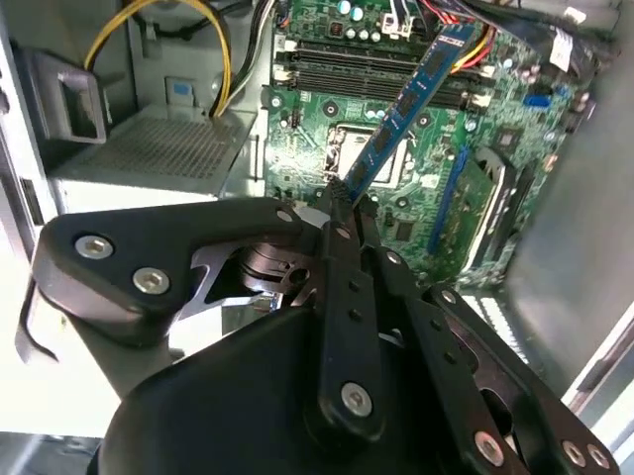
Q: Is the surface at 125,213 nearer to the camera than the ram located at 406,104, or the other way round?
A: surface at 125,213
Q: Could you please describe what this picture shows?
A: A black gripper holds a blue memory module above a green motherboard inside an open metal computer case, with loose cables around it.
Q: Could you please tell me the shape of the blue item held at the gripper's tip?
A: Long, thin rectangle
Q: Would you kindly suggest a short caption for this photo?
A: Gripper holding a memory stick inside a computer
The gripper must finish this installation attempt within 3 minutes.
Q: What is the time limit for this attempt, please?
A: 3 minutes
